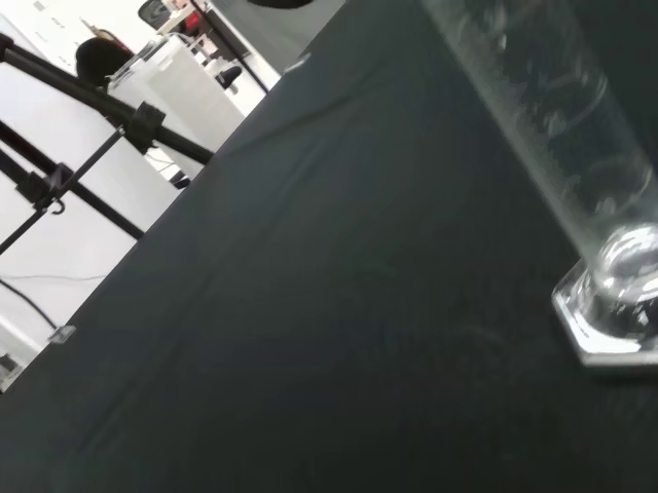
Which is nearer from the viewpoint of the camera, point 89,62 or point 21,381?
point 21,381

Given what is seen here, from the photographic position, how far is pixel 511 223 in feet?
0.900

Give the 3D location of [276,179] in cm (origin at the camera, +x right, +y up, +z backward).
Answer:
(-4.7, 5.8, -52.7)

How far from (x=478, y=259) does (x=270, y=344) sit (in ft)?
0.399

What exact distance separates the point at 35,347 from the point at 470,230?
2.498 meters

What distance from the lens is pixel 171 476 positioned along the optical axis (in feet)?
0.982

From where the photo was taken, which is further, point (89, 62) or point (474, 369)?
point (89, 62)

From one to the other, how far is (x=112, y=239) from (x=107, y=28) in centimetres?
480.7

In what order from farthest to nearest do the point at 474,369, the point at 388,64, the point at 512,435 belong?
the point at 388,64, the point at 474,369, the point at 512,435

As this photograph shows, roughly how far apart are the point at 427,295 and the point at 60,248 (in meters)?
2.264

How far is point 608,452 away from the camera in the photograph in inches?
6.79

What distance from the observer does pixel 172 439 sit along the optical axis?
325 millimetres

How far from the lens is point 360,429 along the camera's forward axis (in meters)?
0.240

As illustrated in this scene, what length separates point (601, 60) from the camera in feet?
1.079

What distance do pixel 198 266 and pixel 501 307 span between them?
0.991ft

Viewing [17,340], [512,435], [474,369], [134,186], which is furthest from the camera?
[134,186]

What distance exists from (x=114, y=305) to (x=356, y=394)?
36.0 cm

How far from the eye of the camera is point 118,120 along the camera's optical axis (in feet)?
2.449

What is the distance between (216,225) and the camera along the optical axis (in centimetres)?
53.8

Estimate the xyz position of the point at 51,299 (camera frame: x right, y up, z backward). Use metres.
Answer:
(-0.962, -0.179, -2.177)

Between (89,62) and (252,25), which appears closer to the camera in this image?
(252,25)

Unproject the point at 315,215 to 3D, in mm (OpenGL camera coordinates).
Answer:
(-11, 22, -418)

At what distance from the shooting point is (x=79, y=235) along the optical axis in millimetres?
2387
